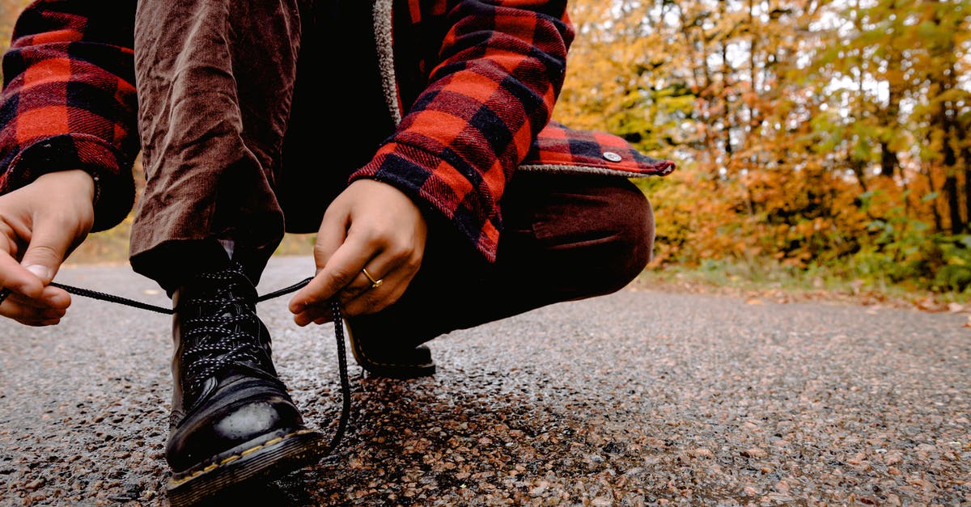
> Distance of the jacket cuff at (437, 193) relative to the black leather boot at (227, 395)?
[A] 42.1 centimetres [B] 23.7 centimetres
B
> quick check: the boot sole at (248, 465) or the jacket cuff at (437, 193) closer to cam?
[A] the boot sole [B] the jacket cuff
A
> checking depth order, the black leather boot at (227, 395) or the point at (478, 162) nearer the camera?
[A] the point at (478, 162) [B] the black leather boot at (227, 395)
B
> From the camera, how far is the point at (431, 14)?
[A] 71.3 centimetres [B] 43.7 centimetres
A
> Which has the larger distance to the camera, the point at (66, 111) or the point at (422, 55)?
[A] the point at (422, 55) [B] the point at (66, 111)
A
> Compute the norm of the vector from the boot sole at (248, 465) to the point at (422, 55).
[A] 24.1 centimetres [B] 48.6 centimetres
B
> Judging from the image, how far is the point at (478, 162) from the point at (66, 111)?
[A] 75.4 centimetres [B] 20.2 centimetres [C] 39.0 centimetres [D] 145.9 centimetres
C
